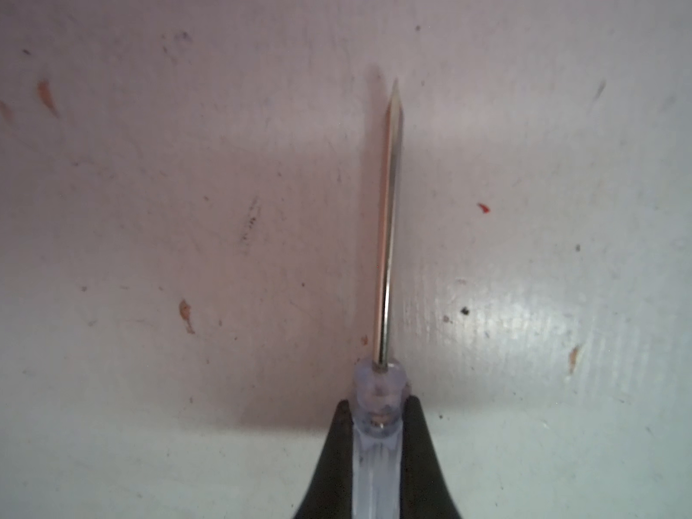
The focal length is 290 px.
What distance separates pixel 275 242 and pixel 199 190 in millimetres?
25

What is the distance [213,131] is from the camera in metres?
0.079

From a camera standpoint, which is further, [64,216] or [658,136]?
[64,216]

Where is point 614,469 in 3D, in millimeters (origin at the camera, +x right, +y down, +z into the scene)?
(94, 69, 96)

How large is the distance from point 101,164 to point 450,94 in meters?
0.095

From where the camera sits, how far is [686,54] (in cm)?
6.2

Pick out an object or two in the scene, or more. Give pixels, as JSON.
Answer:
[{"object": "clear-handled screwdriver", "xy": [388, 224]}]

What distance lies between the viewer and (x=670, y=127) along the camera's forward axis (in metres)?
0.066

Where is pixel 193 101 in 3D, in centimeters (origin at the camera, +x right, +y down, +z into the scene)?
(-3.9, -3.8, 7.8)

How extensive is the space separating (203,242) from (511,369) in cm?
10.1

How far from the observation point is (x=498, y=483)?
0.334 feet

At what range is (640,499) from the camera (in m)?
0.098

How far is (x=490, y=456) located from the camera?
9.9cm

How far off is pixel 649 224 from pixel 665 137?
0.021 meters

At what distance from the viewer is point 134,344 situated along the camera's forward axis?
100 mm

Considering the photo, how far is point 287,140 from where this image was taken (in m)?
0.078
